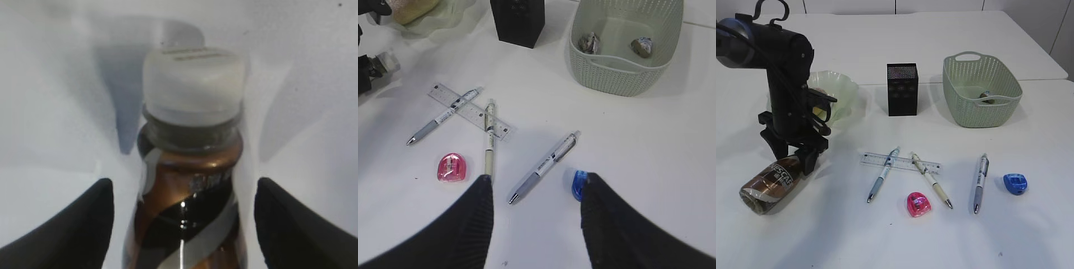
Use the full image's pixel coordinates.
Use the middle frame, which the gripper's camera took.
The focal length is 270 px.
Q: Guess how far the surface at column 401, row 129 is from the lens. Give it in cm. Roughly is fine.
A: 45 cm
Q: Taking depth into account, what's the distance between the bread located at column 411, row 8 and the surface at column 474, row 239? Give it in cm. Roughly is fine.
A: 57 cm
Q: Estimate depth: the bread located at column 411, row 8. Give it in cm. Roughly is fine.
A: 54 cm
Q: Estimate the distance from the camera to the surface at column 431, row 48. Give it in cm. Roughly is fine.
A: 53 cm
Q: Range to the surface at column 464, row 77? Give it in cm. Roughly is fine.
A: 49 cm
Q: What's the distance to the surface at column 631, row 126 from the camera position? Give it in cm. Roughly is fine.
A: 43 cm
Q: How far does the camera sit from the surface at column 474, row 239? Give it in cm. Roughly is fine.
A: 9 cm
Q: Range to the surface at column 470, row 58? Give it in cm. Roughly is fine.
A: 52 cm
